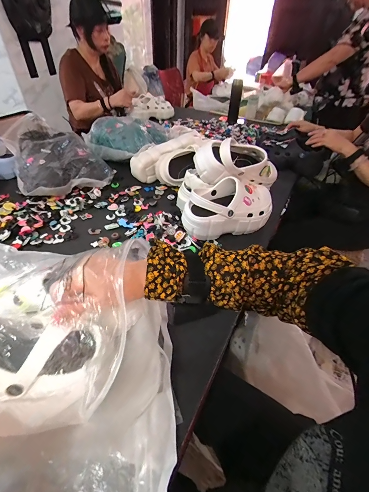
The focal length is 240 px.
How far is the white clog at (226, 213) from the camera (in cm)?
59.8
